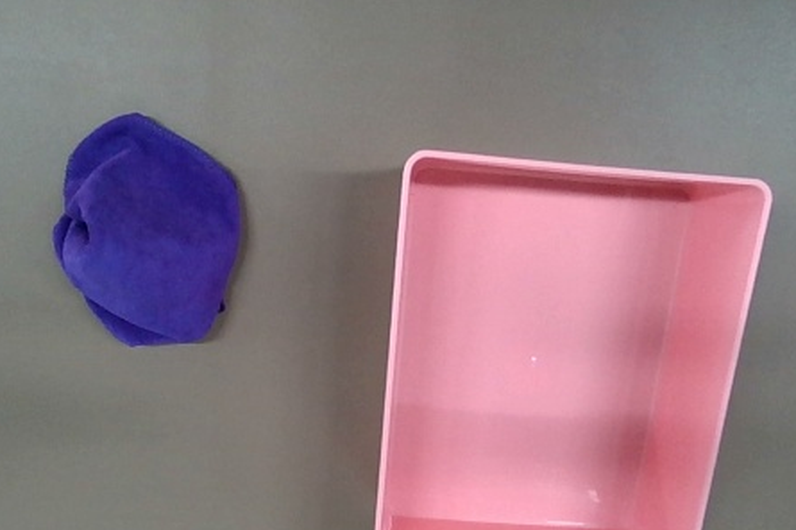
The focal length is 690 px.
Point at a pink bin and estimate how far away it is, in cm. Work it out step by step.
Pixel: (571, 298)
Endpoints: (388, 369), (726, 399)
Apparent size = sqrt((726 - 388)**2 + (399 - 369)**2) = 339 px
True size ~ 25.9 cm
Distance from the camera = focal length * true size / apparent size = 690 * 25.9 / 339 = 52.7 cm
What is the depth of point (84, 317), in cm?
56.7
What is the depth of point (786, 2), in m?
0.512
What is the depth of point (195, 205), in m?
0.528
